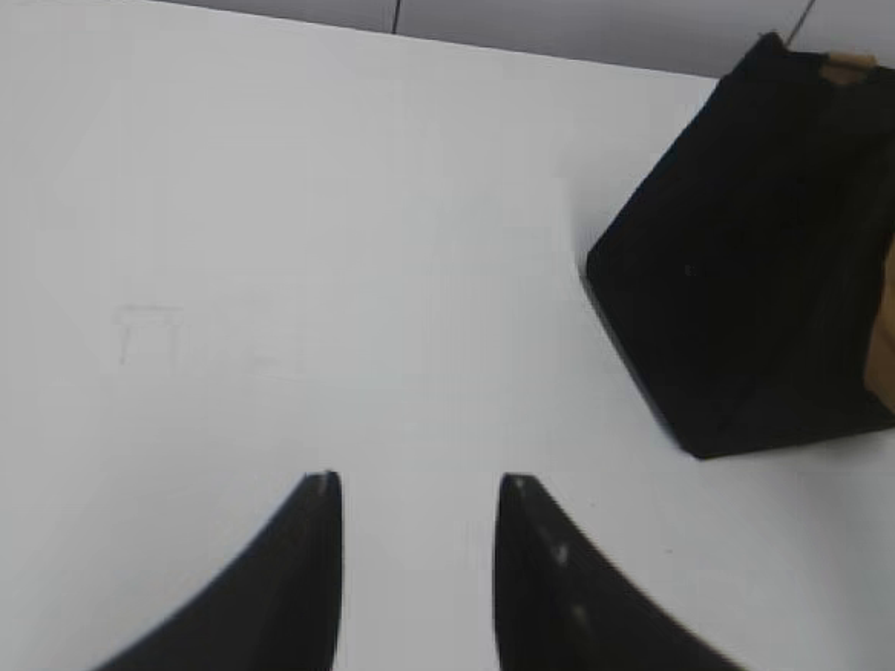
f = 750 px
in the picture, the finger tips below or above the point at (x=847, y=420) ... below
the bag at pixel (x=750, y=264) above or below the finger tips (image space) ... above
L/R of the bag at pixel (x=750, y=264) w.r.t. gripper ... right
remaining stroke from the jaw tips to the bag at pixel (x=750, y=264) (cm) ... 23
